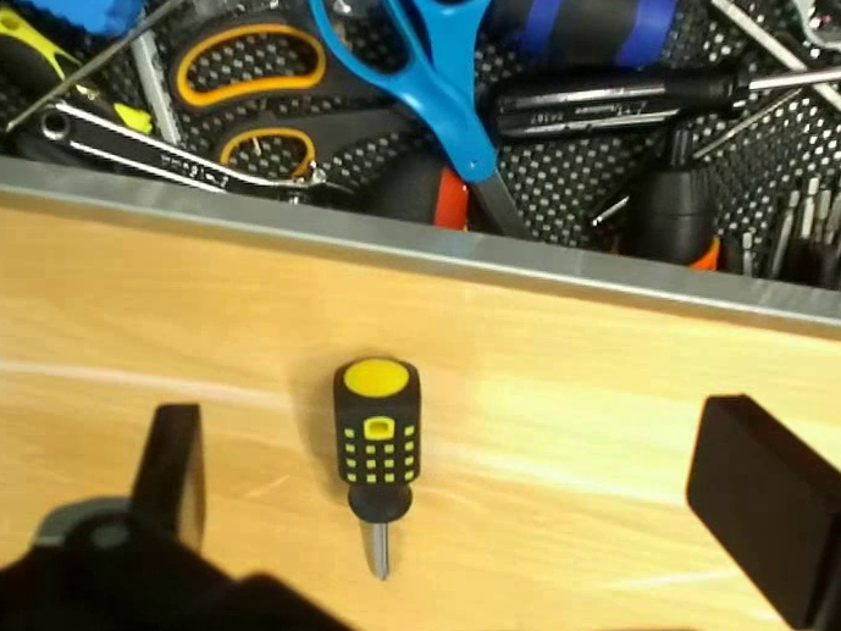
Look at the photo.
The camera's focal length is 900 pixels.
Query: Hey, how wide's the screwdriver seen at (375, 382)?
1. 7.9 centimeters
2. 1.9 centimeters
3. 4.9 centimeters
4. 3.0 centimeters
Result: 4
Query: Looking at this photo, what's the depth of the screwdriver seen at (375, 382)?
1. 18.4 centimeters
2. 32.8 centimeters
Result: 2
